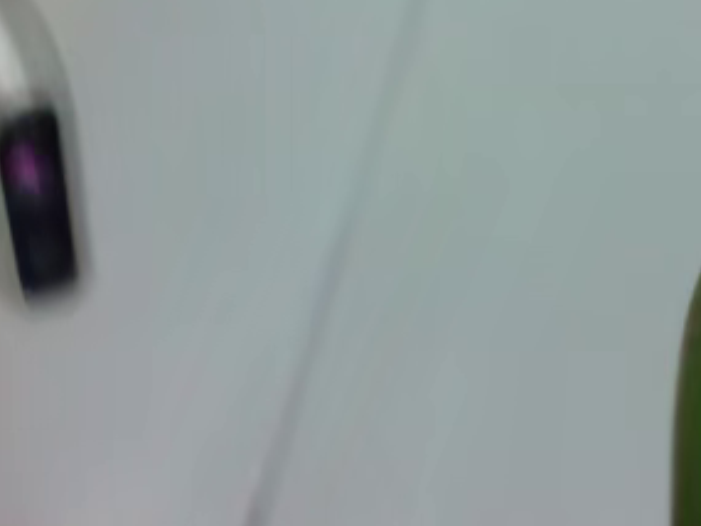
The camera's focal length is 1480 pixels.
<question>Tell me how far into the scene point x=232, y=237 sits, measured from the camera. In cm, please.</question>
<answer>76.9 centimetres.</answer>
<question>How far is it from point x=222, y=320 over to point x=271, y=121 in cm?</question>
<answer>10.4 centimetres.</answer>
<question>how far away is point x=380, y=288 from the camera in this shot
In cm, please.</question>
<answer>66.1 centimetres.</answer>
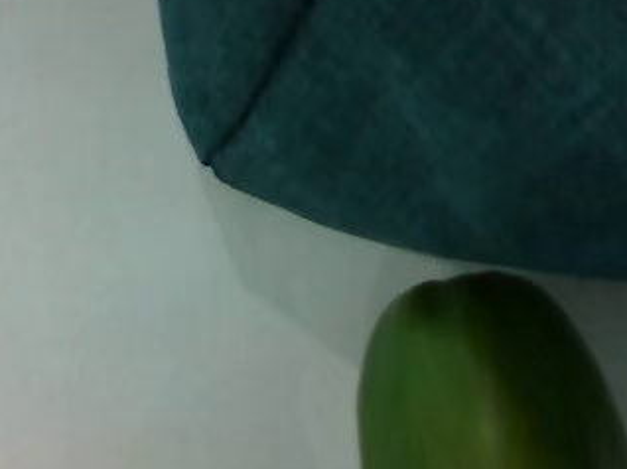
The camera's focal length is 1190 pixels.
<question>Tell me how far into the scene point x=340, y=355 sits, measured from the camera. In cm, please.</question>
<answer>21.7 centimetres.</answer>
<question>How far is it from point x=30, y=464 over to point x=113, y=200 in cm?</question>
<answer>4.9 centimetres.</answer>
<question>how far away is point x=10, y=231 from the camera in this shot
In cm, please.</question>
<answer>21.2 centimetres.</answer>
